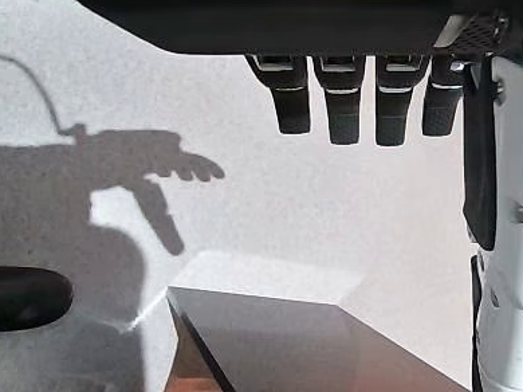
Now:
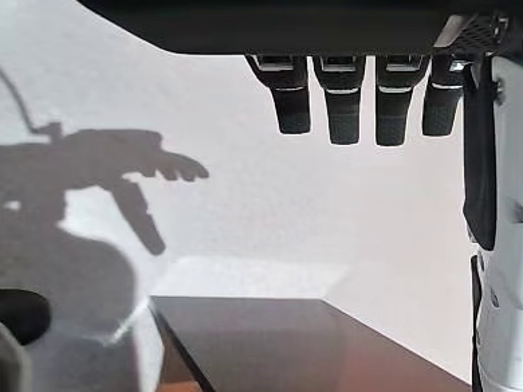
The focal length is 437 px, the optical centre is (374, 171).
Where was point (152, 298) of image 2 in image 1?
[170, 289]
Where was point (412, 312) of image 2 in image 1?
[428, 327]
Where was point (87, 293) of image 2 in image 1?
[109, 279]
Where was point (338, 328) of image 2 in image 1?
[353, 335]
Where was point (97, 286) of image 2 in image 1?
[118, 273]
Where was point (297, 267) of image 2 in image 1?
[315, 271]
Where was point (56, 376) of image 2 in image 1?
[72, 360]
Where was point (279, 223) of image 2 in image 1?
[300, 225]
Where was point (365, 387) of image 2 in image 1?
out of view
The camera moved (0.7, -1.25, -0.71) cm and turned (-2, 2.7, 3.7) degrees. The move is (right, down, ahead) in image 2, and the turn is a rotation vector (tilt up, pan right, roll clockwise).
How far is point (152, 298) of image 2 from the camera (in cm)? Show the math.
Same point in image 1: (170, 289)
Lens distortion: small
Corrected for the turn = (170, 289) rotated by (2, -2.7, -3.7) degrees = (154, 289)
Parallax in y = 289 - 298 = -9 px, too small to triangulate
Depth by eye ≈ 56.9 cm
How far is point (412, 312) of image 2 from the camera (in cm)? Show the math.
Same point in image 1: (428, 327)
Lens distortion: small
Corrected for the turn = (428, 327) rotated by (2, -2.7, -3.7) degrees = (416, 306)
Parallax in y = 306 - 312 = -6 px, too small to triangulate
Depth by eye ≈ 86.8 cm
